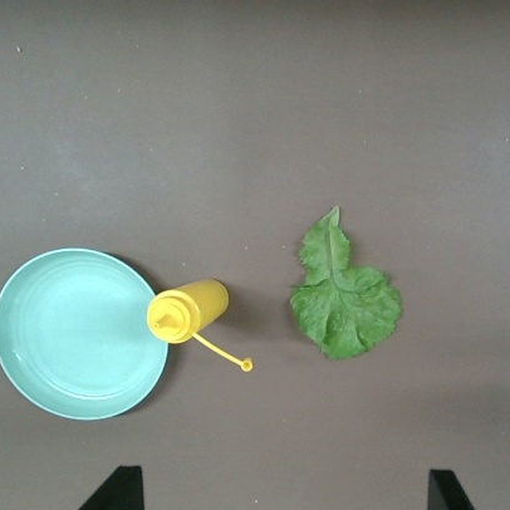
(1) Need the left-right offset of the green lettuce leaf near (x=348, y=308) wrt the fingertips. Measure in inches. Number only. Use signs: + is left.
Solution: -1.8
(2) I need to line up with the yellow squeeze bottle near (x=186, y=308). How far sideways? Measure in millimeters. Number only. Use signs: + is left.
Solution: +103
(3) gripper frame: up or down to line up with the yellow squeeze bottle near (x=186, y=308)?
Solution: up
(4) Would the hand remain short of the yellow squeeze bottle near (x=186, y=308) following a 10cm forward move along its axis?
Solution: Yep.
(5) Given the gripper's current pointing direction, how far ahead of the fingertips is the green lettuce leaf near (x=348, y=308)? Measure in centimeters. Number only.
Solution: 39.7
